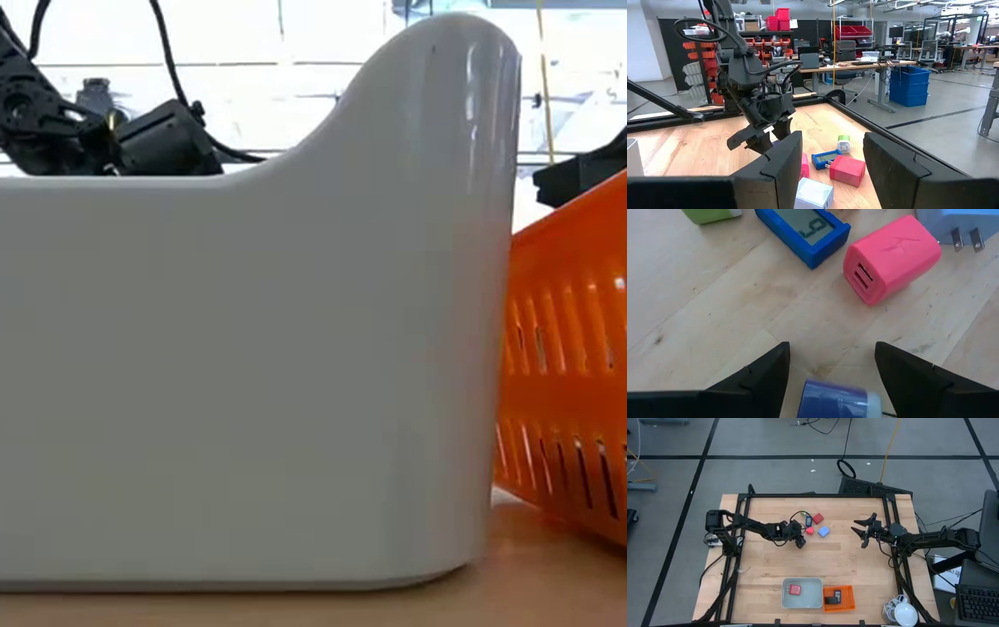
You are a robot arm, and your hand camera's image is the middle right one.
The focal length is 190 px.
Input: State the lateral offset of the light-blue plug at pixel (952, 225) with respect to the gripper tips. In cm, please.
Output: 7.6 cm right
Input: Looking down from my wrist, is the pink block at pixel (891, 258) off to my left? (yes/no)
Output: No
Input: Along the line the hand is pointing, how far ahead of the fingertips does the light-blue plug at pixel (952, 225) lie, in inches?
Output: 1.3 in
